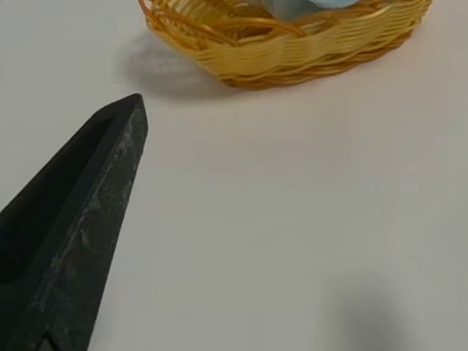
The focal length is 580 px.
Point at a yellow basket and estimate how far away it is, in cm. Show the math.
Location: (259, 51)
Opposite edges: (145, 13), (415, 27)
Size in the image = sqrt((415 - 145)^2 + (27 - 13)^2) = 270 px
Real size: about 14.5 cm
Distance from the camera = focal length * real size / size in the image = 580 * 14.5 / 270 = 31.1 cm
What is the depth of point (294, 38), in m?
0.283
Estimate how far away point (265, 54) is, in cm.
28.8
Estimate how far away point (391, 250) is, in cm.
22.8
